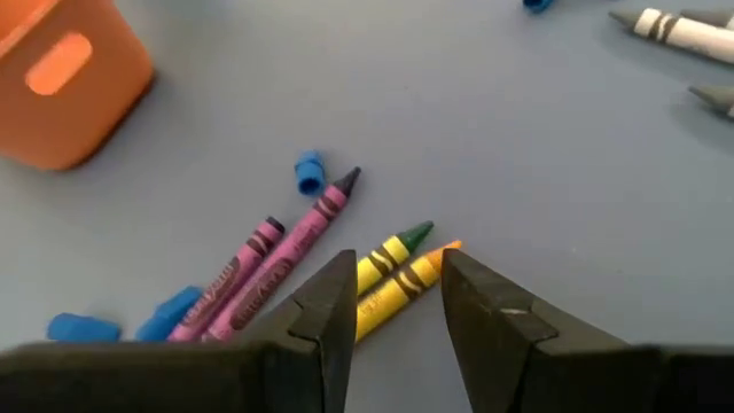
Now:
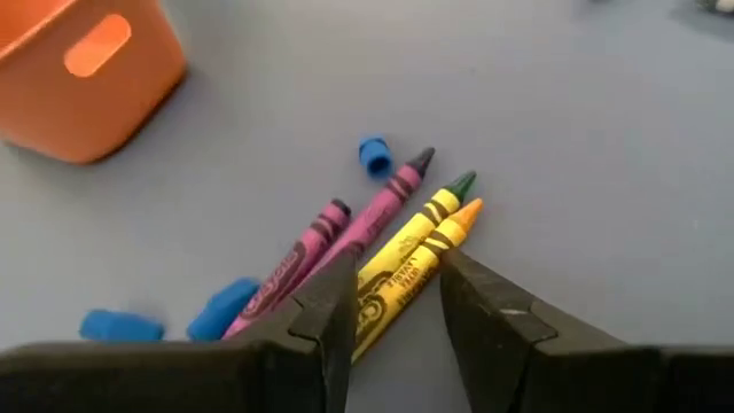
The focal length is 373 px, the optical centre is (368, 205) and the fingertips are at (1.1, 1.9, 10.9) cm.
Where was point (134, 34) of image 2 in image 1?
[95, 52]
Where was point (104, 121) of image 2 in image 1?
[73, 131]
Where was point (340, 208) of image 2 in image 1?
[273, 225]
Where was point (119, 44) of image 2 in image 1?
[81, 62]
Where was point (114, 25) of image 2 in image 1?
[74, 44]
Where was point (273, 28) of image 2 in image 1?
[235, 34]
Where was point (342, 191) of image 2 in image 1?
[278, 207]
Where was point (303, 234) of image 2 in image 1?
[239, 249]
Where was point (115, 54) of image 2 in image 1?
[77, 72]
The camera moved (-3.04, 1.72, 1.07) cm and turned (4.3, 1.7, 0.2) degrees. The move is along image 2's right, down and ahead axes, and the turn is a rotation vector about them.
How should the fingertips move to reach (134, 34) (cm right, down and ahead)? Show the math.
Same point in image 1: (95, 52)
Lens distortion: small
Without the rotation = (95, 52) rotated by (-4.3, -1.7, -0.2) degrees = (85, 82)
Disparity in x = 85 − 134 = -49 px
Pixels from centre = 85 − 368 = -283 px
Depth = (focal length × move right − pixels from centre × move ahead) / disparity = (373 × (-3.04) − (-283) × 1.07) / (-49) = (-1133.92 − (-302.81)) / (-49) = -831.11 / (-49) = 17.0 cm
Right of the camera = (x − centre x) × depth / focal length = (134 − 368) × 17.0 / 373 = -10.7 cm
Down from the camera = (y − centre y) × depth / focal length = (34 − 205) × 17.0 / 373 = -7.8 cm
Offset = (right, down, depth) − fingertips = (-10.7, -7.8, 17.0) − (1.1, 1.9, 10.9) = (-11.8, -9.7, 6.1) cm
Would the fingertips close on that exact spot? no
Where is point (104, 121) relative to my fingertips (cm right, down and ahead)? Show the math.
Same point in image 1: (73, 131)
Lens distortion: small
Without the rotation = (73, 131) rotated by (-4.3, -1.7, -0.2) degrees = (58, 159)
Disparity in x = 58 − 104 = -46 px
Pixels from centre = 58 − 368 = -310 px
Depth = (focal length × move right − pixels from centre × move ahead) / disparity = (373 × (-3.04) − (-310) × 1.07) / (-46) = (-1133.92 − (-331.7)) / (-46) = -802.22 / (-46) = 17.4 cm
Right of the camera ≈ -12.5 cm
Down from the camera ≈ -4.0 cm
Offset = (right, down, depth) − fingertips = (-12.5, -4.0, 17.4) − (1.1, 1.9, 10.9) = (-13.6, -5.9, 6.5) cm
Would the fingertips close on that exact spot? no
